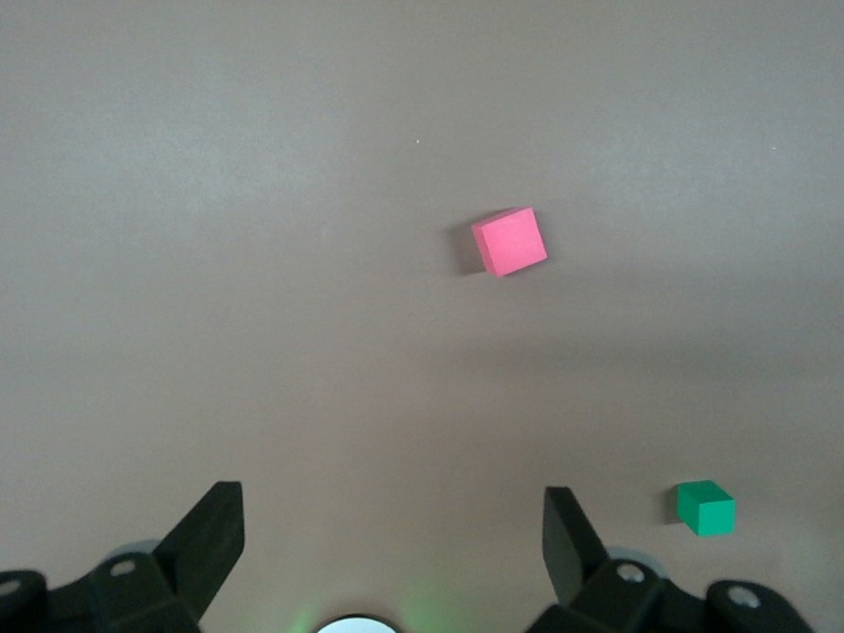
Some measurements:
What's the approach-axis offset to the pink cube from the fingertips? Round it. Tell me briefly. 16in in the pointing direction.
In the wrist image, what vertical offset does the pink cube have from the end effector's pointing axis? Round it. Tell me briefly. Should be 5in up.
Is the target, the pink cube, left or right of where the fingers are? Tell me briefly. Right, as far as I can tell.
